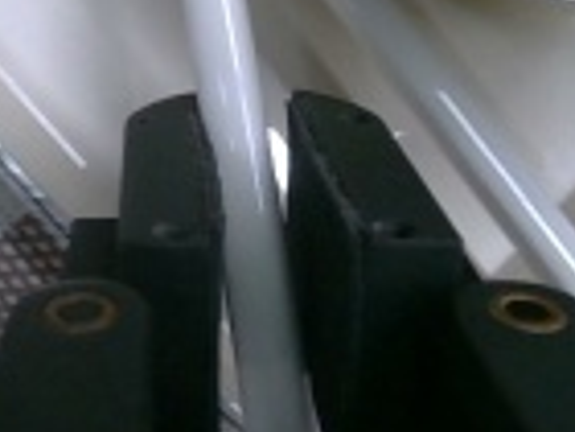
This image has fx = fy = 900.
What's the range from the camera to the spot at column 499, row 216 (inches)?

4.2

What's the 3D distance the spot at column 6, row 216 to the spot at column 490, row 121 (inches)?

2.6

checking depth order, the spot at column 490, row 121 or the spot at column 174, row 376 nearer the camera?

spot at column 174, row 376

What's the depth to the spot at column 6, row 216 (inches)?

4.8

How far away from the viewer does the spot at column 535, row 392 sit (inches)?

2.6

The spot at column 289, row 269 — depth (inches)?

3.6

